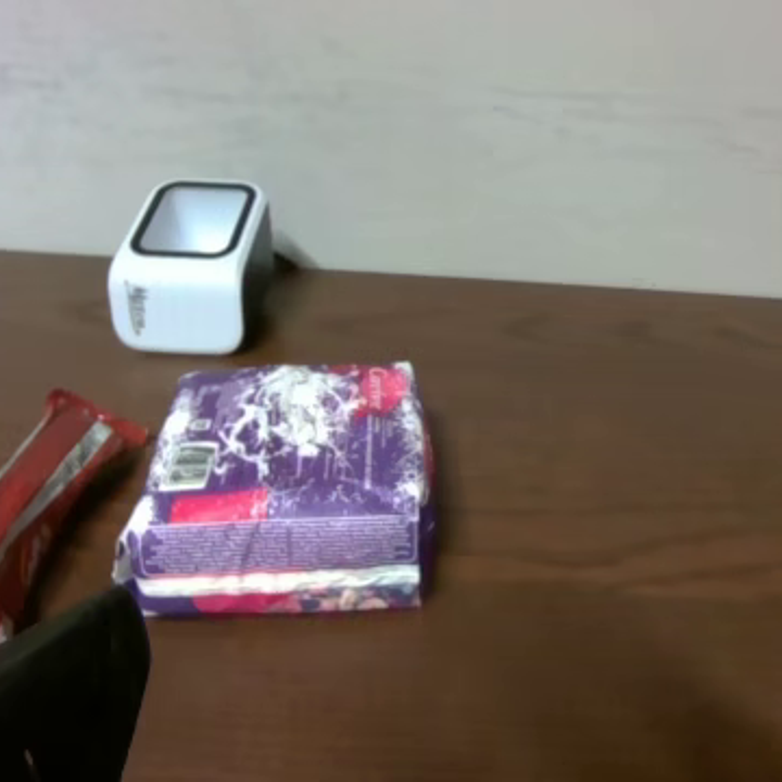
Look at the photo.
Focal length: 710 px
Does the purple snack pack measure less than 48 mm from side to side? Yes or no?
no
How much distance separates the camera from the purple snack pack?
The picture puts the purple snack pack at a depth of 270 mm.
